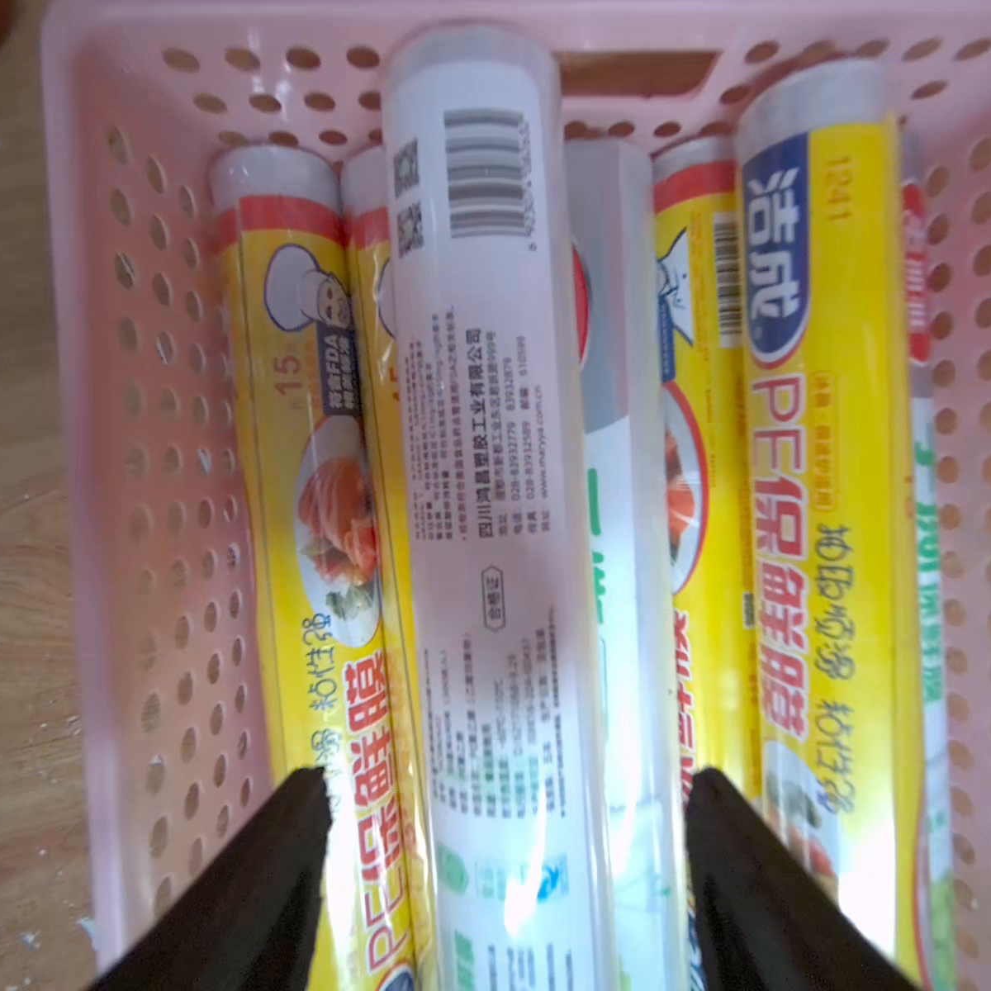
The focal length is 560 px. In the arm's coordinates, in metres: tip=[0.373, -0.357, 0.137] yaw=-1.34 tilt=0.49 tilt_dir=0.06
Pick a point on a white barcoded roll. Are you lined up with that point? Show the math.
White barcoded roll: pixel (489, 431)
Going straight down, the gripper lands at: (486, 720)
Error right in the image ~ 0.001 m
Error up in the image ~ 0.061 m
Image right, in the arm's axes = (cos(yaw), sin(yaw)) = (cos(-1.34), sin(-1.34)) = (0.229, -0.973)
Image up, in the arm's axes = (-sin(yaw), cos(yaw)) = (0.973, 0.229)
Move = error right * image right + error up * image up = 0.001 * (0.229, -0.973) + 0.061 * (0.973, 0.229) = (0.060, 0.013) m
New position = tip + move = (0.373, -0.357) + (0.060, 0.013) = (0.433, -0.344) m
Length of the move = sqrt(0.060**2 + 0.013**2) = 0.061 m
Lined up (within 0.02 m)? 0.061 >= 0.02, so no
